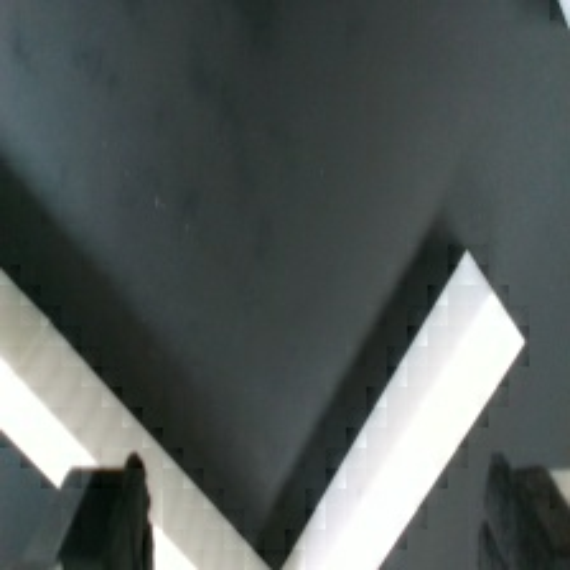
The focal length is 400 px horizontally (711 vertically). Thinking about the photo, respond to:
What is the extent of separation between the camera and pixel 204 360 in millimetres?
210

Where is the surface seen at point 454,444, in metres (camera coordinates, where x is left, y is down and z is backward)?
(-0.076, 0.042, -0.186)

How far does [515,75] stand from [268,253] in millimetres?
119

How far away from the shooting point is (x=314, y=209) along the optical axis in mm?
192

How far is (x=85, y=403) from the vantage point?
0.671 ft

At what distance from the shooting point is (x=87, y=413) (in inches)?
7.99

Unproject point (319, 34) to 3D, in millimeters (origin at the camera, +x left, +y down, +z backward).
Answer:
(-13, -60, -175)

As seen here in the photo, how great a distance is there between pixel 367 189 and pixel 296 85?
43mm

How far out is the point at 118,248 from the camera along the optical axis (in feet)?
0.652

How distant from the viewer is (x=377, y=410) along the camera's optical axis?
20.6cm

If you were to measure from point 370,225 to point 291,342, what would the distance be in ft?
0.171

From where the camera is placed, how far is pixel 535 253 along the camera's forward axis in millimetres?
193

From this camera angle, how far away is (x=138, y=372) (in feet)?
0.698

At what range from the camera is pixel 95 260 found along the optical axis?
20.1 centimetres

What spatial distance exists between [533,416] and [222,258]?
16.8cm

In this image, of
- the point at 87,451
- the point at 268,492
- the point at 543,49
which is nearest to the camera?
the point at 543,49

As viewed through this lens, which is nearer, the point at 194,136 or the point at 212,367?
the point at 194,136

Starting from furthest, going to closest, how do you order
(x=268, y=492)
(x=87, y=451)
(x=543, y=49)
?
(x=268, y=492) > (x=87, y=451) > (x=543, y=49)

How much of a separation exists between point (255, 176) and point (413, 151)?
0.073 meters

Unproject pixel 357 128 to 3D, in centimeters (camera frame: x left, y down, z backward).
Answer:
(-3.1, -3.9, -18.3)

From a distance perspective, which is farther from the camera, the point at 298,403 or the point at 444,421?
the point at 298,403

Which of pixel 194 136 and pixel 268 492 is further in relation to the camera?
pixel 268 492

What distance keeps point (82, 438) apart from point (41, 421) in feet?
0.063
